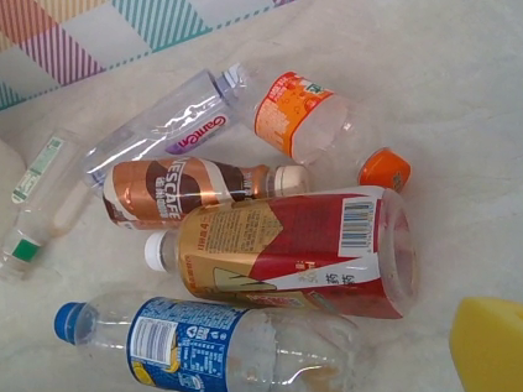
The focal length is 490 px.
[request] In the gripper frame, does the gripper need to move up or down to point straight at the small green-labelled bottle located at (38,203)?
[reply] down
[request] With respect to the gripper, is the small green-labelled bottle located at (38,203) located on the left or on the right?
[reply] left
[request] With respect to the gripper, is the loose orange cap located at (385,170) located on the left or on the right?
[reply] right
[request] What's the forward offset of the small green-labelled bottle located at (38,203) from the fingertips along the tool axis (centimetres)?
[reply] 33.2 cm
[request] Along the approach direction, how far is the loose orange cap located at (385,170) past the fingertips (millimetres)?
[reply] 202 mm
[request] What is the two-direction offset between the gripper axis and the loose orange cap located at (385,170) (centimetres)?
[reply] right 11.6 cm, down 7.9 cm
